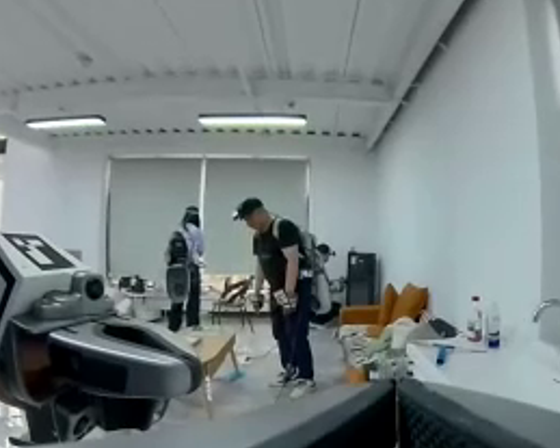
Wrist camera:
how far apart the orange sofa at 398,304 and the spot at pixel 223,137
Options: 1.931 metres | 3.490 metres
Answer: 3.490 metres
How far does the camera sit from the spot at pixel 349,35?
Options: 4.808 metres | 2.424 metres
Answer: 2.424 metres
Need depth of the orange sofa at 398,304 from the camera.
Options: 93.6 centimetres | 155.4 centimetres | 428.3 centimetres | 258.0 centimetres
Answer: 258.0 centimetres
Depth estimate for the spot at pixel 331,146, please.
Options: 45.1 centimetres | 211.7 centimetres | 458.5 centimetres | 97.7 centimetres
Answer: 458.5 centimetres
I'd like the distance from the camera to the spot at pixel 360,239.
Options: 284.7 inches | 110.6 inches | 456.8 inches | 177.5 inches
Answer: 177.5 inches
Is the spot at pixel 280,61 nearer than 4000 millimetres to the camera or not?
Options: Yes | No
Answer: Yes
